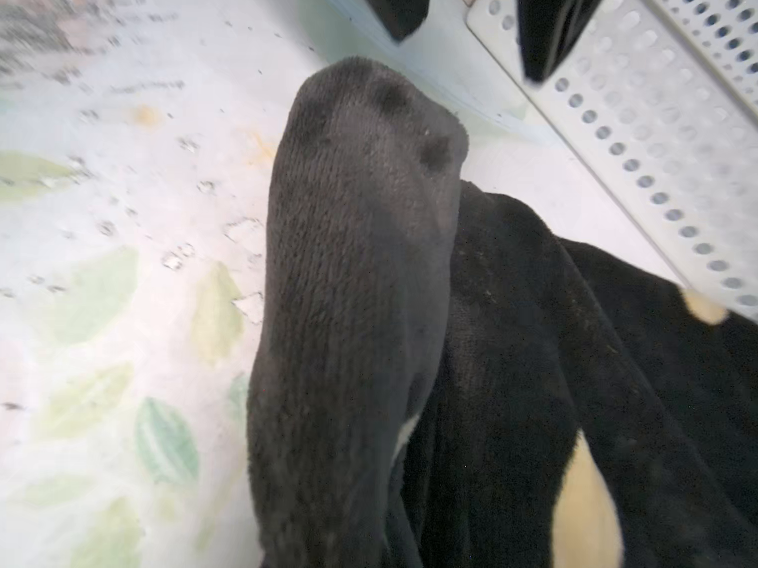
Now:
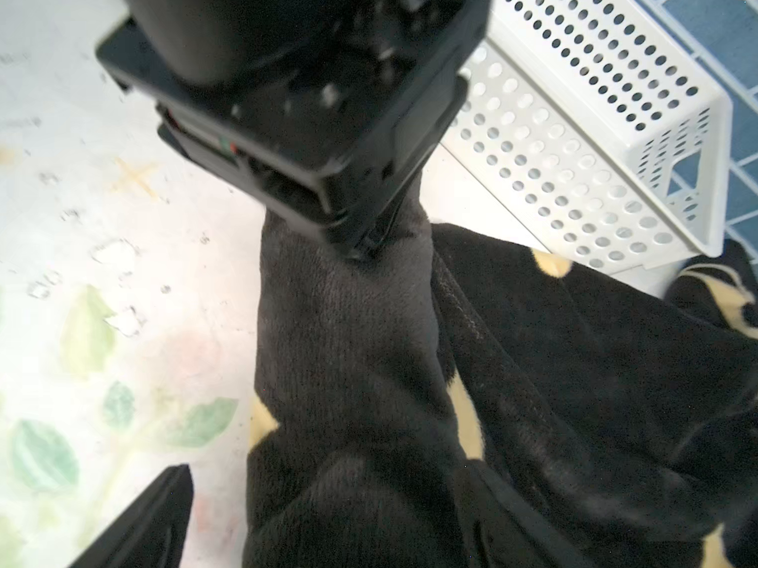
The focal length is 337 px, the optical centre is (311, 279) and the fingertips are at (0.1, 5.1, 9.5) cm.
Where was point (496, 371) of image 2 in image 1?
[653, 427]
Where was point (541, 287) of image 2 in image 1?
[691, 333]
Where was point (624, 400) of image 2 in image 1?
out of view
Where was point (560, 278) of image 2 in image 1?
[714, 325]
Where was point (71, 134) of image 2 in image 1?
[211, 101]
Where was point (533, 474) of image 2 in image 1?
[684, 561]
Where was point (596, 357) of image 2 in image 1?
[752, 426]
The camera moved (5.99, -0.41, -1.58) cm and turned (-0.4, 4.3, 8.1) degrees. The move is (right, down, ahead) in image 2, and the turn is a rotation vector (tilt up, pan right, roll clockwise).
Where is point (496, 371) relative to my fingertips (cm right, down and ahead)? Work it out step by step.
In image 1: (653, 427)
Lens distortion: small
With the camera's turn undone = (653, 427) rotated by (0.4, -4.3, -8.1) degrees = (620, 370)
Disparity in x = 620 − 496 = 124 px
Pixels from centre = 620 − 311 = 309 px
Depth = (focal length × move right − pixels from centre × move ahead) / disparity = (337 × 5.99 − 309 × (-1.58)) / 124 = (2018.63 − (-488.22)) / 124 = 2506.85 / 124 = 20.2 cm
Right of the camera ≈ 11.1 cm
Down from the camera ≈ 5.1 cm
From the fingertips = (right, down, depth) − fingertips = (11.1, 5.1, 20.2) − (0.1, 5.1, 9.5) = (11.0, 0.0, 10.7) cm
Between the fingers? no
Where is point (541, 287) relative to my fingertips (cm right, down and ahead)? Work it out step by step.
In image 1: (691, 333)
Lens distortion: small
With the camera's turn undone = (691, 333) rotated by (0.4, -4.3, -8.1) degrees = (641, 278)
Disparity in x = 641 − 541 = 100 px
Pixels from centre = 641 − 311 = 330 px
Depth = (focal length × move right − pixels from centre × move ahead) / disparity = (337 × 5.99 − 330 × (-1.58)) / 100 = (2018.63 − (-521.4)) / 100 = 2540.03 / 100 = 25.4 cm
Right of the camera = (x − centre x) × depth / focal length = (541 − 311) × 25.4 / 337 = 17.3 cm
Down from the camera = (y − centre y) × depth / focal length = (287 − 279) × 25.4 / 337 = 0.6 cm
From the fingertips = (right, down, depth) − fingertips = (17.3, 0.6, 25.4) − (0.1, 5.1, 9.5) = (17.2, -4.5, 15.9) cm
Between the fingers? no
